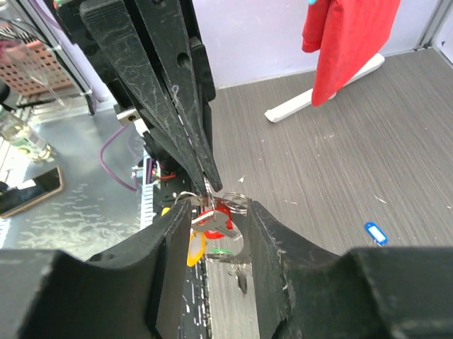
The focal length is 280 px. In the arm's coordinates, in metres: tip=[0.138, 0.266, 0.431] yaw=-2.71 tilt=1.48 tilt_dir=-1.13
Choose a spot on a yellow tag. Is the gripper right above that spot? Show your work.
Yellow tag: at (195, 245)
Where the gripper would land: (227, 238)
Offset right in the image ≈ -0.024 m
Offset up in the image ≈ 0.000 m
Image right, in the arm's axes = (cos(yaw), sin(yaw)) = (cos(-2.71), sin(-2.71)) = (-0.908, -0.418)
Image up, in the arm's axes = (-sin(yaw), cos(yaw)) = (0.418, -0.908)
Move = offset right · image right + offset up · image up = -0.024 · (-0.908, -0.418) + 0.000 · (0.418, -0.908) = (0.022, 0.010) m
New position = tip + move = (0.138, 0.266) + (0.022, 0.010) = (0.160, 0.276) m
Length of the move = √(0.022² + 0.010²) = 0.024 m
Lined up (within 0.02 m)? 0.024 ≥ 0.02, so no
